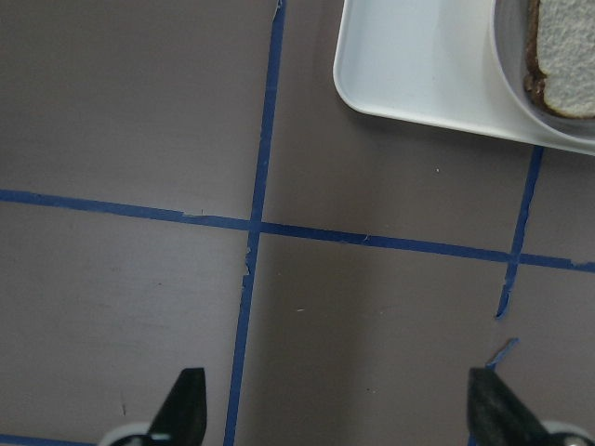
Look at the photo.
1. What's the z-distance of pixel (17, 242) from the camera? A rough figure will do. Tell me briefly.
Close to 378 mm.
2. Compute the norm of the vector from pixel (434, 262) to pixel (171, 193). A rough figure will do. Answer in a sentence.
That's roughly 243 mm.
3. How far is pixel (434, 262) from where the picture was taken? A rough figure will do. Answer in a sentence.
Pixel (434, 262) sits about 393 mm away.
4. Tell me how far into the scene pixel (154, 411) sits, measured from the camera. A rough figure will do. Tell me briefly.
Looks like 410 mm.
5. Find the depth of pixel (171, 193). A rough figure will do. Tell me briefly.
Around 376 mm.
